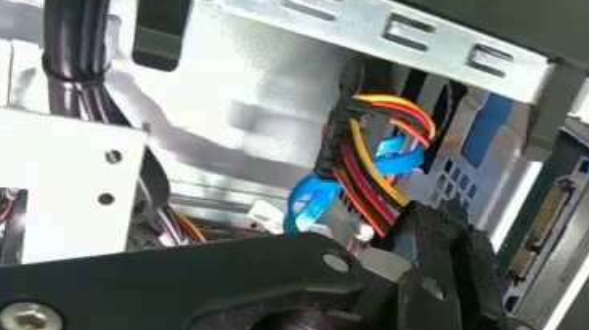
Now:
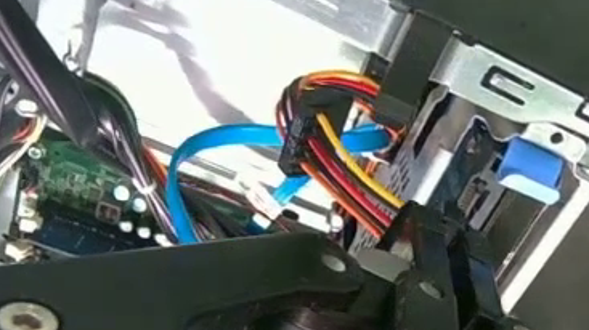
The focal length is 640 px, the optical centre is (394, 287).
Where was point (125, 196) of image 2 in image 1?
hidden
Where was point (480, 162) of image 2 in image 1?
[569, 166]
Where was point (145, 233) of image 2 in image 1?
hidden
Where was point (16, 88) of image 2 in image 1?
hidden
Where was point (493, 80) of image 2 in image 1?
out of view
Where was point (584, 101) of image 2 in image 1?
out of view
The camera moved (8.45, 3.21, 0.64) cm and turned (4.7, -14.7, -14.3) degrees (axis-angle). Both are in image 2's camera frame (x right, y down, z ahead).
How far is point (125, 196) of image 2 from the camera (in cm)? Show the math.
Match in image 1: hidden, so can't triangulate
Depth by eye ≈ 31.1 cm
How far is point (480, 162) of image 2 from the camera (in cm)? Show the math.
Match in image 1: (569, 166)
Lens distortion: small
Corrected for the turn = (569, 166) rotated by (-4.7, 14.7, 14.3) degrees = (781, 282)
Disparity in x = 781 − 480 = 301 px
Pixels from centre = 781 − 394 = 387 px
Depth = (focal length × move right − pixels from centre × move ahead) / disparity = (640 × 8.45 − 387 × 0.64) / 301 = (5408 − 247.68) / 301 = 5160.32 / 301 = 17.1 cm
